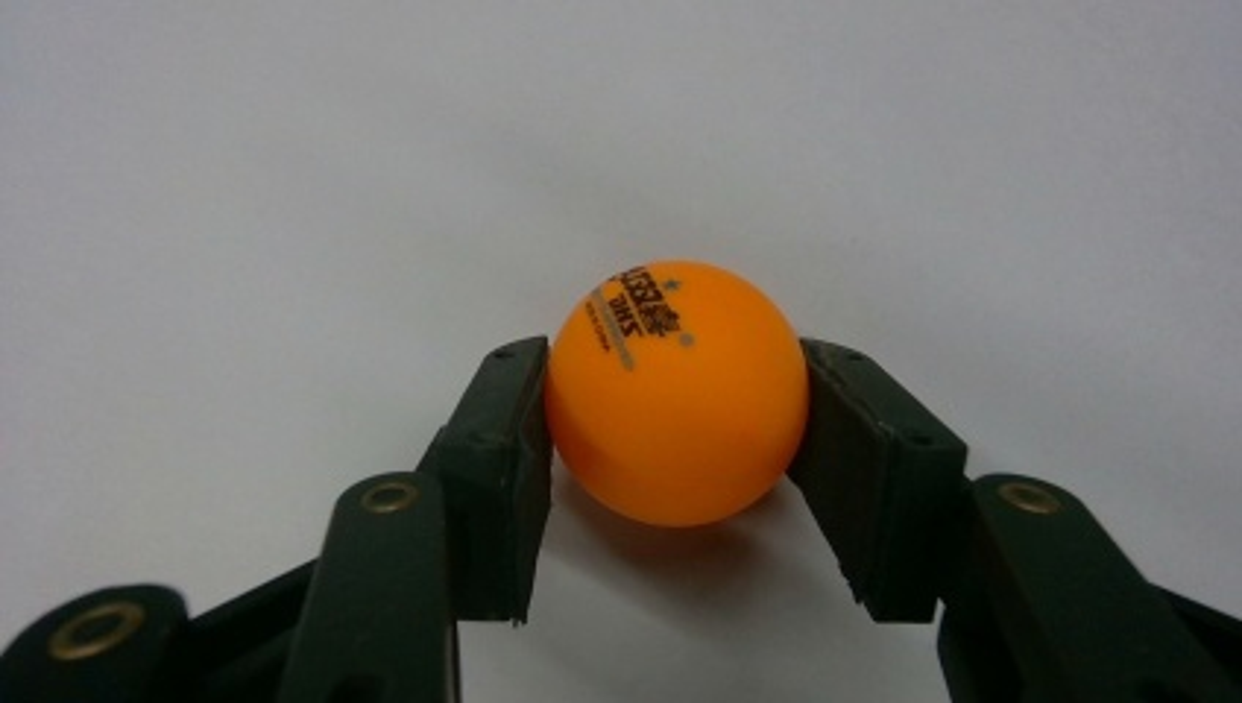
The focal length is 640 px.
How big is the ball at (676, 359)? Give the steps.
Actual span ≈ 3.3 cm
Opposite edges: (676, 262), (676, 525)
Span in the image = 525 − 262 = 263 px
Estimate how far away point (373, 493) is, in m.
0.068
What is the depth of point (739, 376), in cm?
7.1
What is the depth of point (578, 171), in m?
0.140
